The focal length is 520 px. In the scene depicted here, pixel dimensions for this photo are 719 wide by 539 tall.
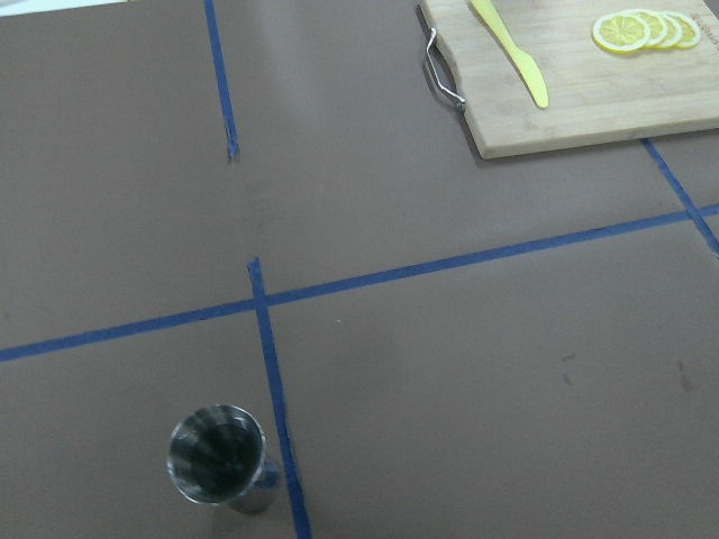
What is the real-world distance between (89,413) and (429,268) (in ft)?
0.94

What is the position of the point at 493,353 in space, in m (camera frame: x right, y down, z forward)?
(0.105, 0.064, 0.412)

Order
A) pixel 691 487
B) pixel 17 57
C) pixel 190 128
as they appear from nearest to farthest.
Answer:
pixel 691 487
pixel 190 128
pixel 17 57

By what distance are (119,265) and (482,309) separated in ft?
1.00

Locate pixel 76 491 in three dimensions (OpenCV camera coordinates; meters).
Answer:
(-0.193, 0.150, 0.355)

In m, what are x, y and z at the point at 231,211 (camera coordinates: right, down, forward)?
(-0.114, -0.054, 0.466)

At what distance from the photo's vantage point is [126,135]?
0.50 meters

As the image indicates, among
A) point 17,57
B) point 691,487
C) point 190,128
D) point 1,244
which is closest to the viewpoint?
point 691,487

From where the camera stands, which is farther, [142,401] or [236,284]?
[236,284]

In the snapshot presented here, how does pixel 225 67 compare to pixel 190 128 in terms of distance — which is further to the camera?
pixel 225 67

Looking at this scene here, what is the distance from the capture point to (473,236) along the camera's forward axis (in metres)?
0.46

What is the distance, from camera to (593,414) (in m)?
0.39

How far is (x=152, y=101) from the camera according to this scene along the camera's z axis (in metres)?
0.53

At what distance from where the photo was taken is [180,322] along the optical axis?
415 mm

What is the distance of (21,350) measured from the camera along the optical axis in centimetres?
40.0

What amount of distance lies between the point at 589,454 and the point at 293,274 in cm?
26.4

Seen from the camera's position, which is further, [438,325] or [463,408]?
[438,325]

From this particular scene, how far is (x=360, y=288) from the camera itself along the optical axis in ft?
1.43

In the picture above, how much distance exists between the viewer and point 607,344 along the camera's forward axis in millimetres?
419

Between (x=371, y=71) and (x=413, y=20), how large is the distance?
3.82 inches

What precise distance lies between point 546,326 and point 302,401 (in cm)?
20.4

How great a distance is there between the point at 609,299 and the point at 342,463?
0.26 meters

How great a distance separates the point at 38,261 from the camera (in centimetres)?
43.6
